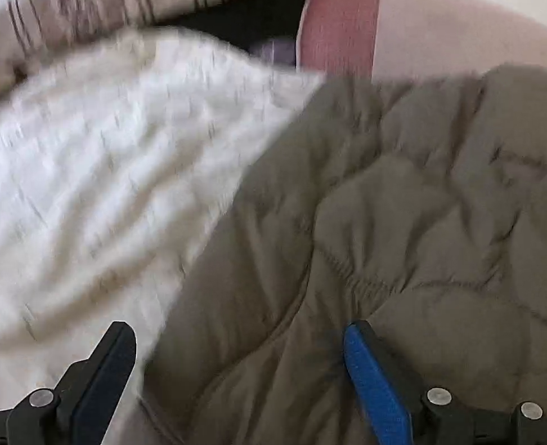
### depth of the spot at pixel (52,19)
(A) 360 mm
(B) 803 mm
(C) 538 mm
A

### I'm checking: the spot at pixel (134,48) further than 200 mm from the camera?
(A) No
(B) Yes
B

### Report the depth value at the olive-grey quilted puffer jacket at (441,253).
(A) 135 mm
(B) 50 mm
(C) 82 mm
A

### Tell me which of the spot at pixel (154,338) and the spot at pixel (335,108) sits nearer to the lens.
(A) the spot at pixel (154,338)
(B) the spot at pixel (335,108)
A

